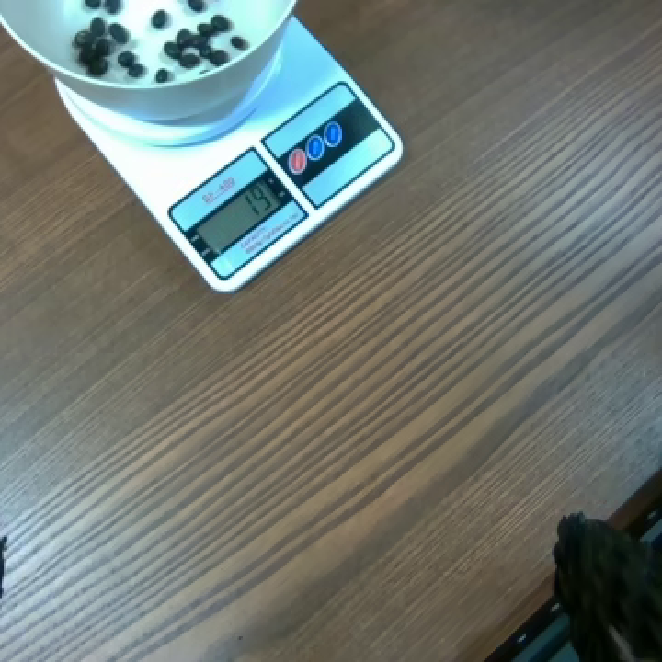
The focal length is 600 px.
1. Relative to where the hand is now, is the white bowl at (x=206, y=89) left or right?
left
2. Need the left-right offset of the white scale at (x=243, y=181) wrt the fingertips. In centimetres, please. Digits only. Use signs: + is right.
-3.0
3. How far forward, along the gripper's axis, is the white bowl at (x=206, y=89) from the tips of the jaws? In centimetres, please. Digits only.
25.2
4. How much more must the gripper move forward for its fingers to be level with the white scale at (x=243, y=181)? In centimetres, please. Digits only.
29.5
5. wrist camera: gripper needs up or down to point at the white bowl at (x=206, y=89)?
up
